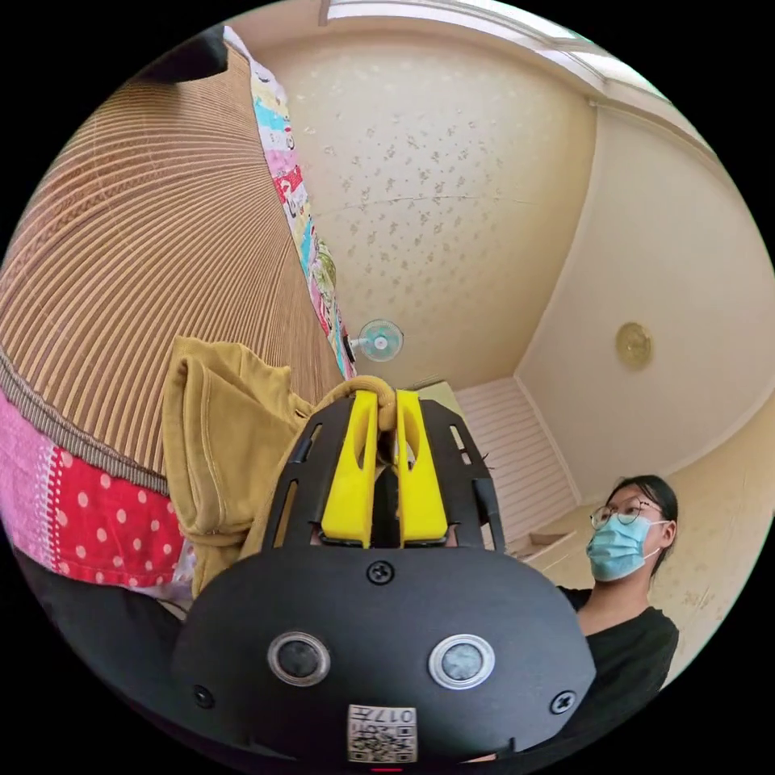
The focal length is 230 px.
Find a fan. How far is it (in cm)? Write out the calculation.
Location: (380, 340)
Edges: (361, 330), (399, 351)
Size in pixels = √((399 − 361)² + (351 − 330)²) = 43 px
Physical size ≈ 41.5 cm
Depth = focal length × physical size / size in pixels = 230 × 41.5 / 43 = 222.0 cm
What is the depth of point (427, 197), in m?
1.368
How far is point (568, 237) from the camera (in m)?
1.807
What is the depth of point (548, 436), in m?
3.337
